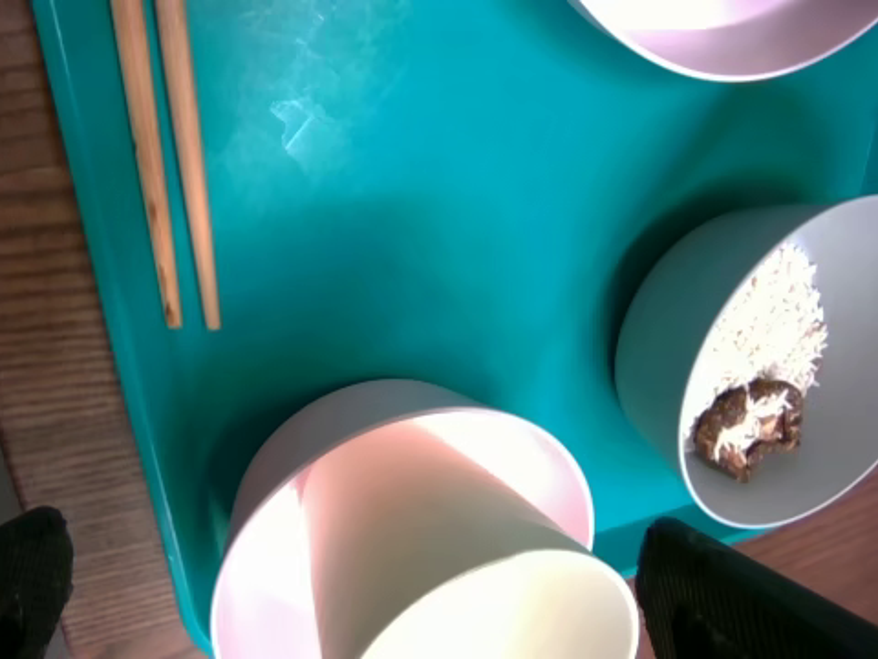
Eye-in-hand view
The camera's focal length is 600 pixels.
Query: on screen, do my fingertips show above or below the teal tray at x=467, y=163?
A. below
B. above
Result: A
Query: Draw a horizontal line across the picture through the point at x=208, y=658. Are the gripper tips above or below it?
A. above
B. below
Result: A
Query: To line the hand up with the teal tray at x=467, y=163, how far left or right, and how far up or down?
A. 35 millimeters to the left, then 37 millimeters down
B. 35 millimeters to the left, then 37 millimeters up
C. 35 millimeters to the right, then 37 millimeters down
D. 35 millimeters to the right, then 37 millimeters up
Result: D
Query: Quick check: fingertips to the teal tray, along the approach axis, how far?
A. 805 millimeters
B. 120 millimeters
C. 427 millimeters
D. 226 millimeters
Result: B
